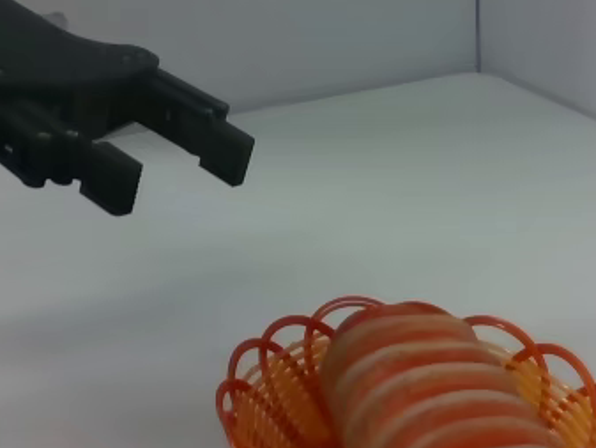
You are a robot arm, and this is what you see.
Which one is deeper in the image, the basket at (255, 422) or the point at (99, 239)? Reply in plain English. That would be the point at (99, 239).
Now find how far the basket at (255, 422) is from the point at (289, 82). (in centimeters) Reply in plain English. Just about 49.8 cm.
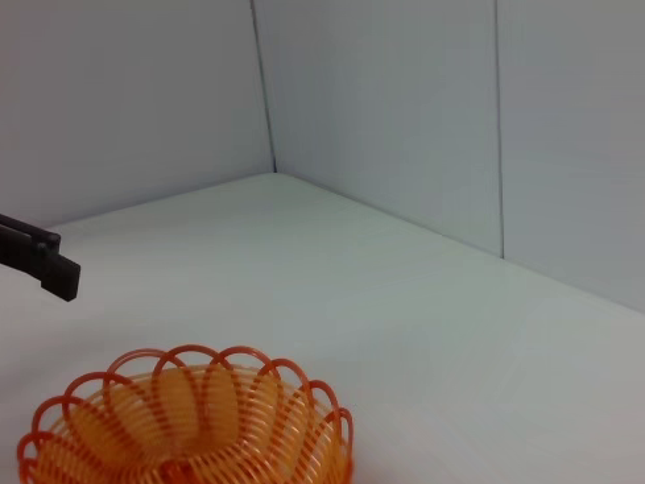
Which one is deeper in the image, the point at (339, 454) or the basket at (106, 451)? Reply in plain English. That would be the basket at (106, 451).
Now find how far the point at (512, 417) is from the basket at (106, 451). (in centimeters) Reply in plain English. Just about 20.0 cm.
